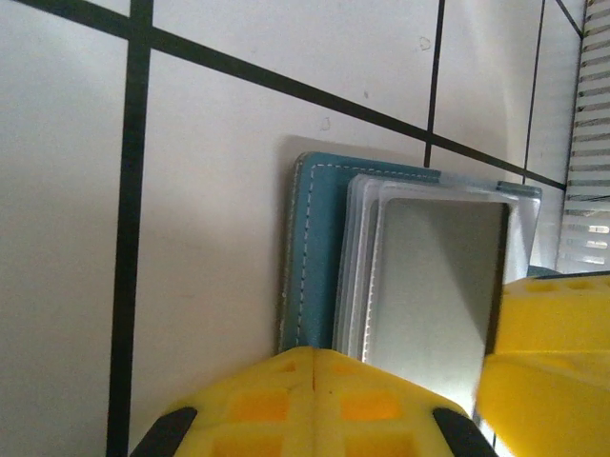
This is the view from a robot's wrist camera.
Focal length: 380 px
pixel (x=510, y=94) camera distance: 17.8 centimetres.
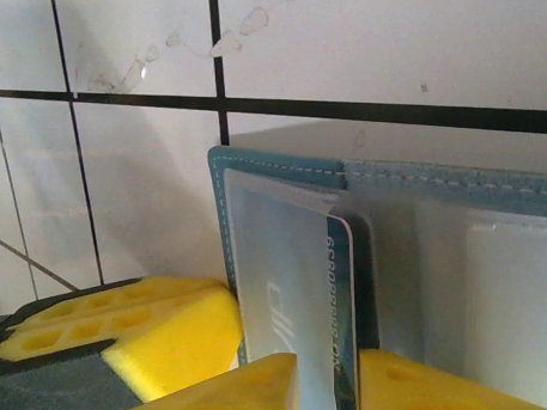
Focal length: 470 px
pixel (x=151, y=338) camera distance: 12.4 centimetres.
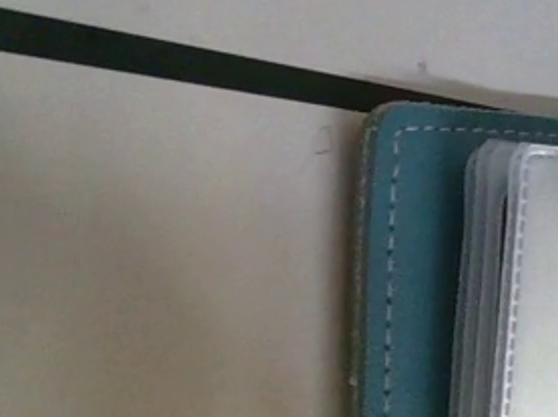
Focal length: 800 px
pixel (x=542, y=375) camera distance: 10.2 centimetres.
